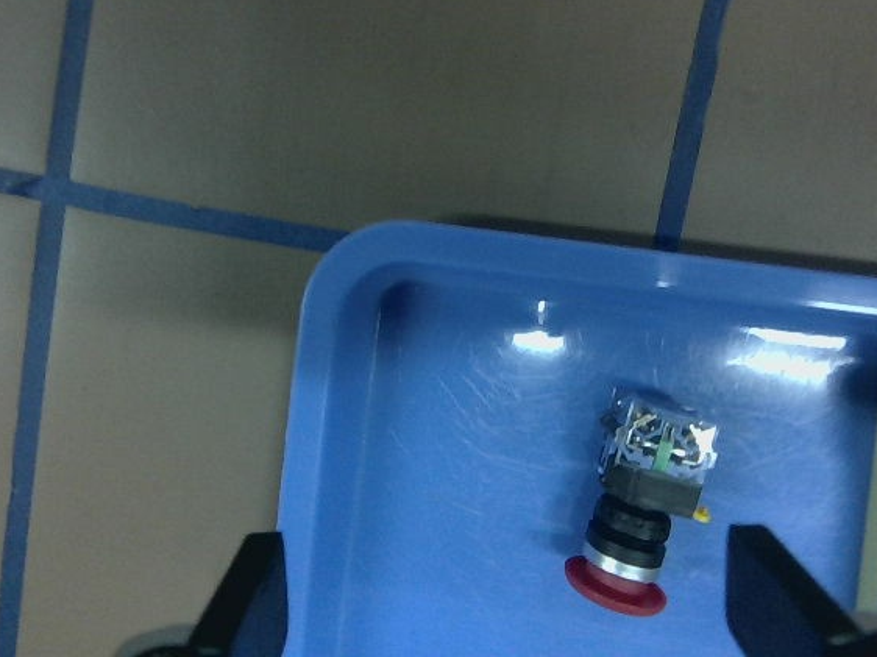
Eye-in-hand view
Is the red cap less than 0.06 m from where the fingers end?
no

